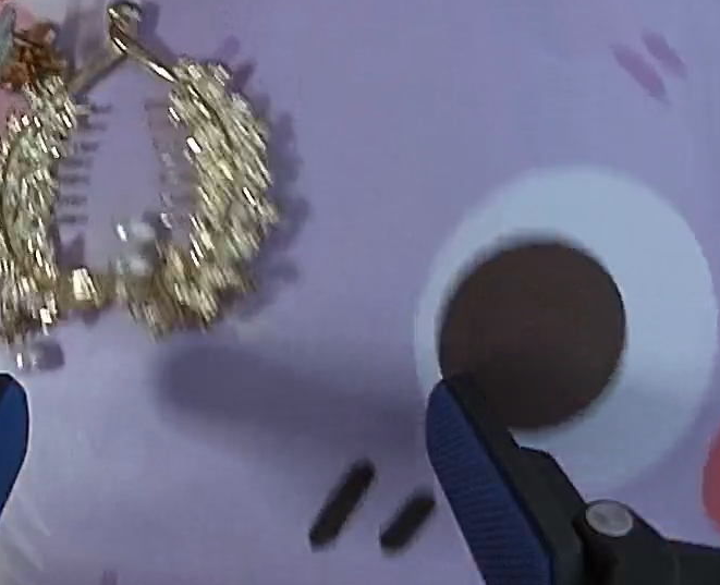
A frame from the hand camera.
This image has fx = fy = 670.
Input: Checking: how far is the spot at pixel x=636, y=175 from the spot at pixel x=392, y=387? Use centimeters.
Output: 6.7 centimeters
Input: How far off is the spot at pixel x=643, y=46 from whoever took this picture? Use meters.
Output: 0.130 meters
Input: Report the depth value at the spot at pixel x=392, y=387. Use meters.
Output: 0.136 meters
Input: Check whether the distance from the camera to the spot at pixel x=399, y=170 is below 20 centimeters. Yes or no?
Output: yes
